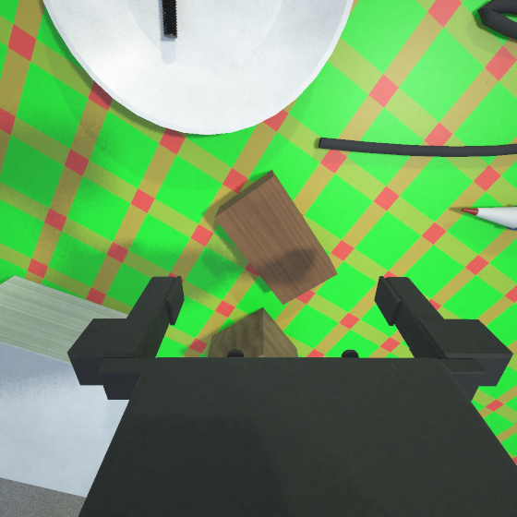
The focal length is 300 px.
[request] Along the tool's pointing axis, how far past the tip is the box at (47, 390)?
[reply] It's 0.024 metres.
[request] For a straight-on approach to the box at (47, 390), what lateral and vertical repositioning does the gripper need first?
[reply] Translate 0.162 metres left and 0.104 metres down.
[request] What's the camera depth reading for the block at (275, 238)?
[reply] The camera is 0.201 metres from the block at (275, 238).
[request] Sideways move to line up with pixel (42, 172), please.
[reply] 0.163 metres left.
